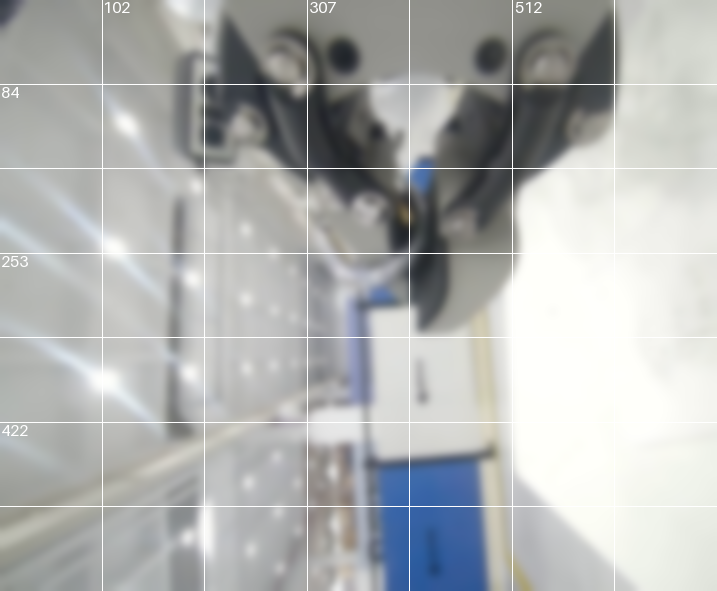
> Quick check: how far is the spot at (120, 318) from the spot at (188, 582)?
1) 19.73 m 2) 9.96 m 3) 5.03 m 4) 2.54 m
3
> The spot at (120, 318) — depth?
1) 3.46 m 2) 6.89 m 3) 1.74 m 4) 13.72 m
2
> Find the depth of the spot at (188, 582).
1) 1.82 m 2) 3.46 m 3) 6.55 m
3
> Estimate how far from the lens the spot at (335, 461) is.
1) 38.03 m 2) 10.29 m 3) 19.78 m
2
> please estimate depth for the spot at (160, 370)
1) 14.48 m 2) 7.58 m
2
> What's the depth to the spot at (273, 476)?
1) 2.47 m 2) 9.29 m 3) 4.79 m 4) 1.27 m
2
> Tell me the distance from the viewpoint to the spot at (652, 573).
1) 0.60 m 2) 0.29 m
2
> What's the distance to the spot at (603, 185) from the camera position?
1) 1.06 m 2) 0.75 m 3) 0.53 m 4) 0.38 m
4
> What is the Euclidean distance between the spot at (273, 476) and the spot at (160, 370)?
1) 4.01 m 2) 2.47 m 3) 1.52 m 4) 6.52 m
1
